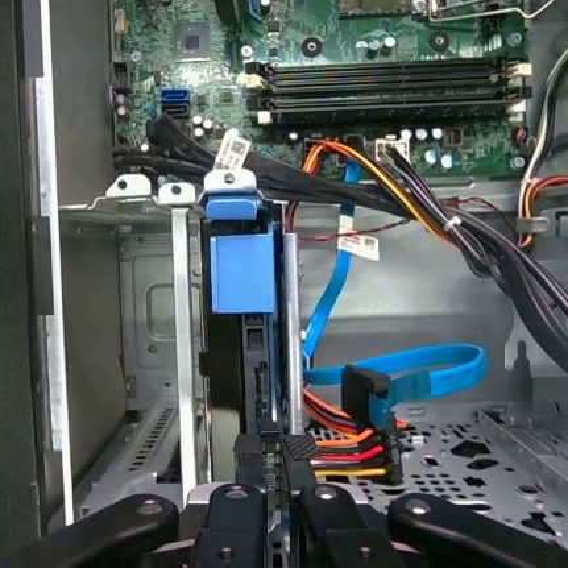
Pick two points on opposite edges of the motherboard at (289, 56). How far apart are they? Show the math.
Real size ≈ 24.3 cm
Edge pixels: (113, 56), (525, 56)
Size in the image = 525 - 113 = 412 px
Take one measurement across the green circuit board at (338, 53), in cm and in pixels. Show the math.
Real size ≈ 21.7 cm
Edge pixels: (113, 48), (480, 57)
Size in the image = sqrt((480 - 113)^2 + (57 - 48)^2) = 367 px
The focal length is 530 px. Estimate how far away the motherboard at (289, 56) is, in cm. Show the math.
Depth = focal length * real size / size in the image = 530 * 24.3 / 412 = 31.3 cm
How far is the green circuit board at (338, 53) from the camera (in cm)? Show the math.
Depth = focal length * real size / size in the image = 530 * 21.7 / 367 = 31.3 cm
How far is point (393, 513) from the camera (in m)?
0.104
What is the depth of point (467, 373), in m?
0.191
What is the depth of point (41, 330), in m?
0.168
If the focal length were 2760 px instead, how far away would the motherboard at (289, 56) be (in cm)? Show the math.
Depth = focal length * real size / size in the image = 2760 * 24.3 / 412 = 162.8 cm
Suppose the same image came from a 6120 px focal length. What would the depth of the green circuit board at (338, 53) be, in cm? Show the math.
Depth = focal length * real size / size in the image = 6120 * 21.7 / 367 = 361.9 cm
